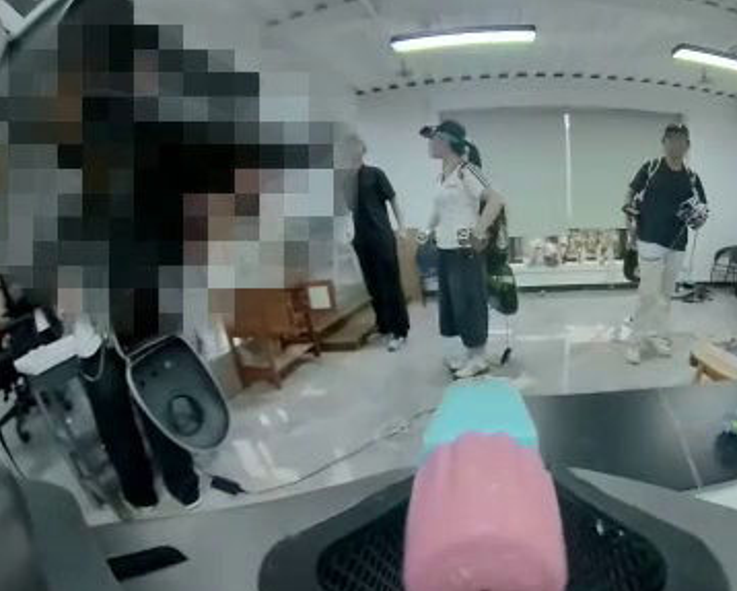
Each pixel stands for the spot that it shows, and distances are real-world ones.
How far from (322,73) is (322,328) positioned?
106.85 inches

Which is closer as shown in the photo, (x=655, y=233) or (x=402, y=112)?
(x=655, y=233)

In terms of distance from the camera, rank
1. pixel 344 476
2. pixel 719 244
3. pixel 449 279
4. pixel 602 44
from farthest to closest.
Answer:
1. pixel 719 244
2. pixel 602 44
3. pixel 449 279
4. pixel 344 476

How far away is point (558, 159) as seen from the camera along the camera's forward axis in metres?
3.304

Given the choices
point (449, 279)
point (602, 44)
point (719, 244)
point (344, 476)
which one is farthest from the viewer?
point (719, 244)

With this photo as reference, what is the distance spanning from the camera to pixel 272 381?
2.378m

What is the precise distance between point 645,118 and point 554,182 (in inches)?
61.24

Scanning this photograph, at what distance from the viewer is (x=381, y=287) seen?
8.396 feet

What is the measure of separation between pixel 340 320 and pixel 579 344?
234.7cm

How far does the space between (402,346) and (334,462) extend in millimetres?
1362

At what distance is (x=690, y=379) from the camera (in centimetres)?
111.7

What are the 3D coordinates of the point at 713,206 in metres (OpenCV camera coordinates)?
(4.254, -1.325, 2.314)

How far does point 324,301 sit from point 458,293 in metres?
1.209

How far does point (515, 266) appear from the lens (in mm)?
3782

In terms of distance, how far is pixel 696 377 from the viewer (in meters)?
0.771

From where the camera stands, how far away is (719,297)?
205.4cm

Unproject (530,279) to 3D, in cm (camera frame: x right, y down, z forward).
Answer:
(209.1, -24.7, 370.8)

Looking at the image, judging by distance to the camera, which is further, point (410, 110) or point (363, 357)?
point (410, 110)

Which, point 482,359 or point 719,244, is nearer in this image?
point 482,359

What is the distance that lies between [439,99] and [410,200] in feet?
4.422

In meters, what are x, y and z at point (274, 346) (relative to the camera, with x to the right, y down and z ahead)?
(-0.762, 0.401, 2.607)

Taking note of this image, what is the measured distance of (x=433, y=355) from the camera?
7.594 feet

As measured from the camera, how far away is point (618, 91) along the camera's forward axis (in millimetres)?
2654
